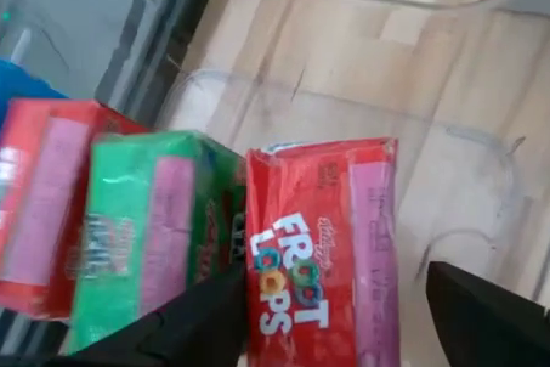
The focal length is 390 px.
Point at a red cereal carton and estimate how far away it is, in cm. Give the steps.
Position in the image: (319, 215)
Edge pixels: (247, 282), (395, 279)
Size in the image = √((395 − 247)² + (282 − 279)²) = 148 px
Actual size ≈ 3.6 cm
Depth = focal length × actual size / size in the image = 390 × 3.6 / 148 = 9.5 cm
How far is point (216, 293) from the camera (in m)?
0.084
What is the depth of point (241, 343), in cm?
9.6
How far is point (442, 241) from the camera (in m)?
0.209
